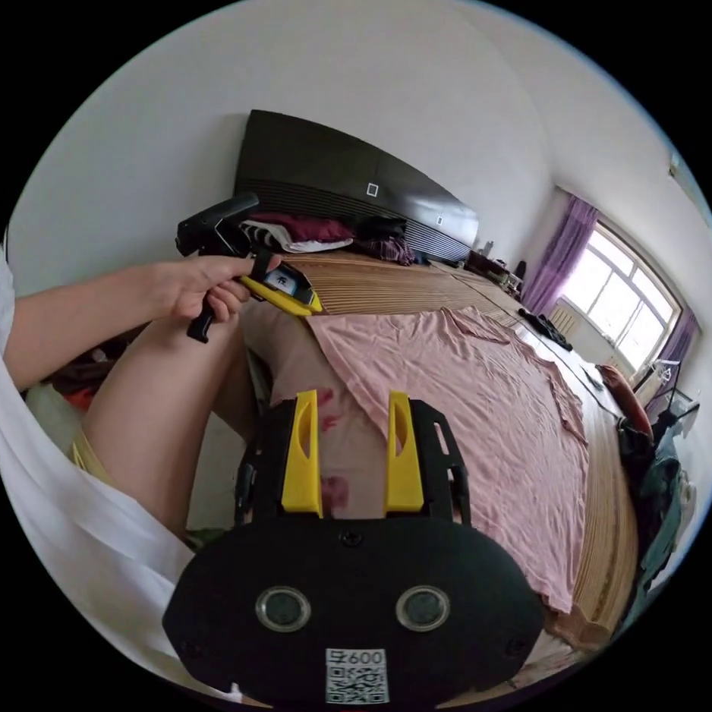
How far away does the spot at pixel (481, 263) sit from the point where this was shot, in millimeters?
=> About 3842 mm.
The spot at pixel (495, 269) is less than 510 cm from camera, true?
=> Yep.
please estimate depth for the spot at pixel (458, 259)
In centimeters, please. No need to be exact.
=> About 330 cm.
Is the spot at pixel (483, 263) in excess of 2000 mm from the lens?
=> Yep.
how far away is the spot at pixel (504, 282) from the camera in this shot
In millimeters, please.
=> About 3574 mm.
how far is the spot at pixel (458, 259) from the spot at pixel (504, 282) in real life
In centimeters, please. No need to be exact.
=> About 121 cm.
